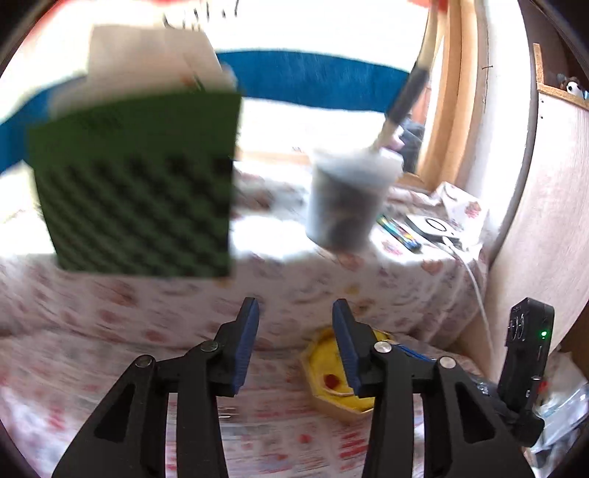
### What distance separates the spot at (201, 223) from the plastic cup @ (346, 199)? Measure in cm. Roughly is fine. Digits only.
12

### What distance separates the spot at (454, 238) from the green checkered box @ (140, 184)? Measure in cm. Roughly is fine. Digits only.
38

### What distance separates the spot at (209, 96) from the spot at (166, 152)? Measure in cm. Roughly is fine. Digits only.
4

### What distance separates the spot at (218, 207) from the spot at (368, 158)? Measure in cm. Roughly is fine. Digits only.
12

### Work out how far the spot at (218, 207) is from the camera's viewpoint. Measure in cm. Roughly is fine. Digits only.
13

### How far into the scene is the green checkered box @ (140, 184), counting from the camera? Measure in cm. Roughly is fine. Digits only.
11

### Which is at a greater distance from the camera, the plastic cup @ (346, 199) or the spot at (454, 238)?
spot at (454, 238)

